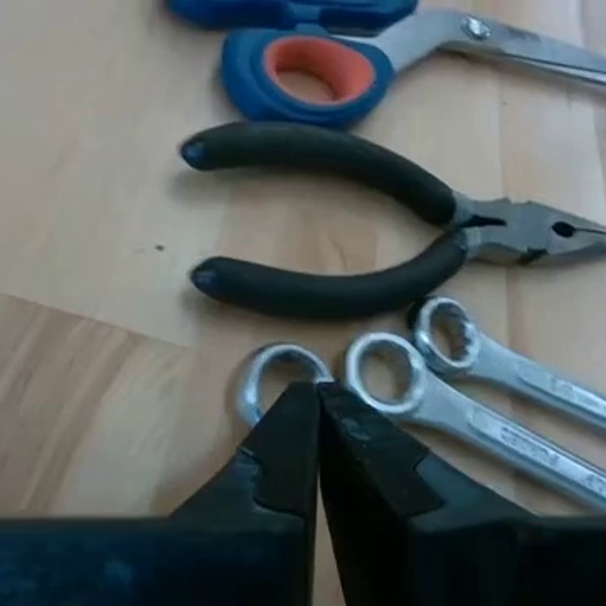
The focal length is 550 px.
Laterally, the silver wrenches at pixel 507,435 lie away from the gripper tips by 0.051 meters right.
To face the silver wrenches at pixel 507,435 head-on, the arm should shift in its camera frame down.
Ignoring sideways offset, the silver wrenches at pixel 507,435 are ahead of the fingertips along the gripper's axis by 0.022 meters.
